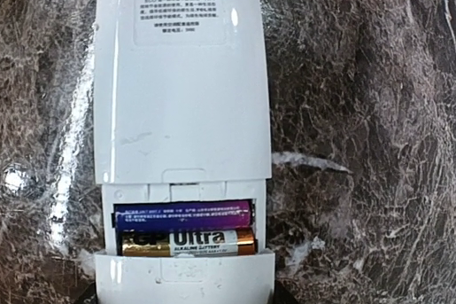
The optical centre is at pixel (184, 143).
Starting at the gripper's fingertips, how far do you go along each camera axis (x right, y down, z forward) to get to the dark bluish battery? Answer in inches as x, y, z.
0.4, -1.2, -0.1
